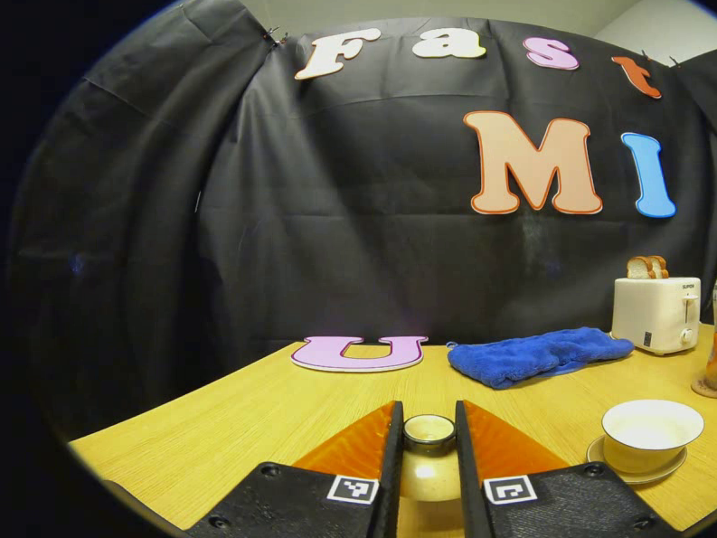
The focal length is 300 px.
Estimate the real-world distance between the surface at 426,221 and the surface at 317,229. Straight-line distance, the surface at 426,221 to the surface at 317,229: 28.3 cm.
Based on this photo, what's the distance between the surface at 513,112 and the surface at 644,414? The Euclidean distance from the surface at 513,112 to the surface at 644,414 measures 79.9 cm.
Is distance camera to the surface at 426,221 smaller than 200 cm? Yep
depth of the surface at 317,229 The surface at 317,229 has a depth from the camera of 75.9 cm.
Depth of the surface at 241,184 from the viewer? The z-distance from the camera to the surface at 241,184 is 75.1 cm.
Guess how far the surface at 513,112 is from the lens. The surface at 513,112 has a depth from the camera of 58.8 cm.
